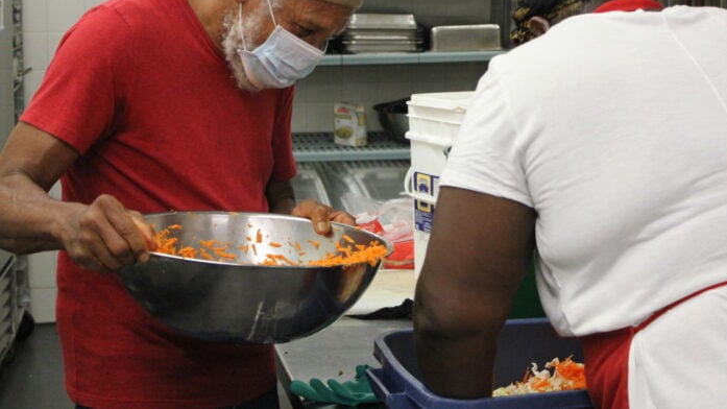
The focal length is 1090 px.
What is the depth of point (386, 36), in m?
5.07
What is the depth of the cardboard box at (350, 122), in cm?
522.7
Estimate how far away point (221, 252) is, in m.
1.81
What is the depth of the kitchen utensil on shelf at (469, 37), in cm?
521.5
